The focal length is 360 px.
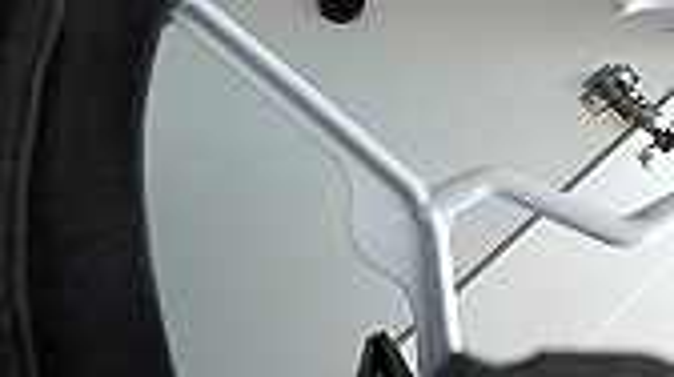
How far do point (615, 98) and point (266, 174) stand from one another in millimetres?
281

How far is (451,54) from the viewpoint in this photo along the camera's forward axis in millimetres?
281

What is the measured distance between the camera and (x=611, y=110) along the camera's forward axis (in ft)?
0.932

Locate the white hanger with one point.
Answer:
(403, 202)

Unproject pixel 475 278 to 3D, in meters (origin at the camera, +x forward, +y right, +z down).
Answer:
(0.281, 0.112, 0.063)

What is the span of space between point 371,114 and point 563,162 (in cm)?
15.7

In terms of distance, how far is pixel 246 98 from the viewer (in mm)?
272

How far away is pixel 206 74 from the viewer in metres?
0.271

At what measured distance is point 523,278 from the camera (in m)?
0.280

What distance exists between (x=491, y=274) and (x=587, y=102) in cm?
15.7

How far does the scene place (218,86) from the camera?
27.1 cm

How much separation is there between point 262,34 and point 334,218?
15.1cm

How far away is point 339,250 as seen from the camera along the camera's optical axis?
0.276m

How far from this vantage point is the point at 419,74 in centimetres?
28.0

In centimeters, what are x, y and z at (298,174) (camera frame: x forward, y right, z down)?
(27.2, -2.5, -1.8)
